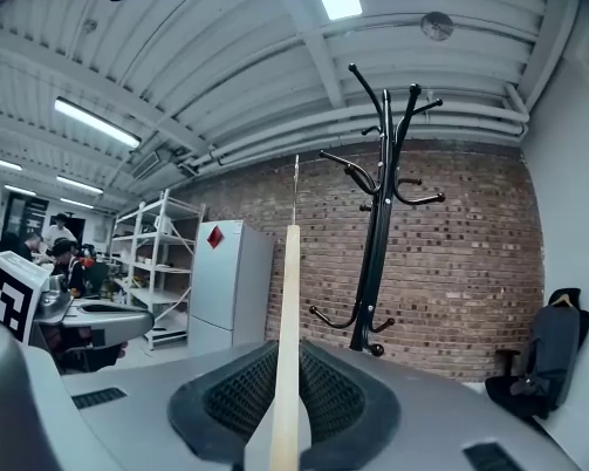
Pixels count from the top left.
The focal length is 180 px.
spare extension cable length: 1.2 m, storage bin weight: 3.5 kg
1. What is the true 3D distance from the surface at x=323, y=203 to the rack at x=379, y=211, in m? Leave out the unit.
1.35
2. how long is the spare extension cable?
the spare extension cable is 1.2 m long.
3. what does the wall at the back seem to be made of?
it looks like it's made of brick.
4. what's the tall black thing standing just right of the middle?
it's a coat stand with curved hooks.
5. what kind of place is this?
an indoor workshop or lab
